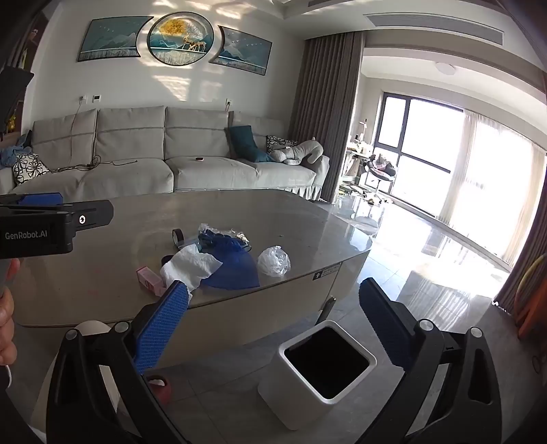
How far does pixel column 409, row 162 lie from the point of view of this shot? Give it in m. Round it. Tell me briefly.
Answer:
3.3 metres, roughly.
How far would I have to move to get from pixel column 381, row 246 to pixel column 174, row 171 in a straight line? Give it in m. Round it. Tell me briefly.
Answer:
approx 1.9 metres
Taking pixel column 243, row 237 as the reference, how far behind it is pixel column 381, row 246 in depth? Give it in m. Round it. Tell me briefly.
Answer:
My estimate is 1.2 metres.
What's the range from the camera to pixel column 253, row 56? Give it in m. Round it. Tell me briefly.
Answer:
2.1 metres, roughly.
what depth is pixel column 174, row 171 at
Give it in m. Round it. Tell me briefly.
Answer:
Maybe 1.5 metres.
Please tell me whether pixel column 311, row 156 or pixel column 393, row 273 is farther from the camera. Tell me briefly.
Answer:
Pixel column 311, row 156 is the more distant one.
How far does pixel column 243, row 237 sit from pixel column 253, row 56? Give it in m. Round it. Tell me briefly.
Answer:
It comes to 2.6 metres.
